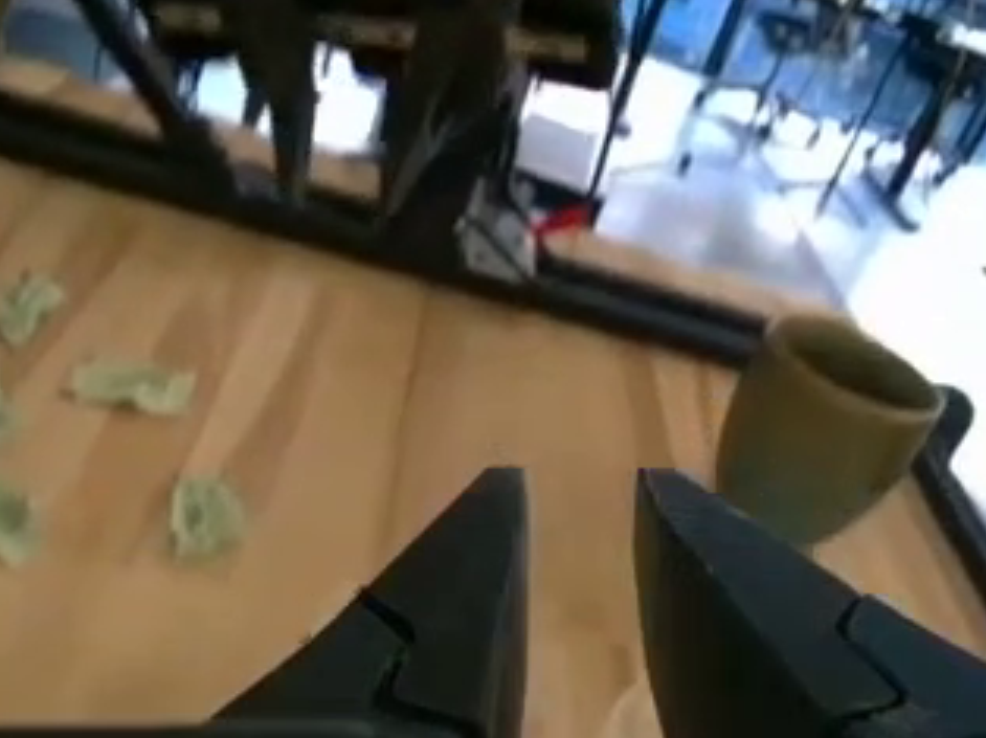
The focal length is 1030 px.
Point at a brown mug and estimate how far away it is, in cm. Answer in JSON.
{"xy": [836, 406], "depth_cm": 50.5}
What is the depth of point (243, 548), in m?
0.446
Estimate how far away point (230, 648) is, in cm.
39.9
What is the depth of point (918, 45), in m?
4.009
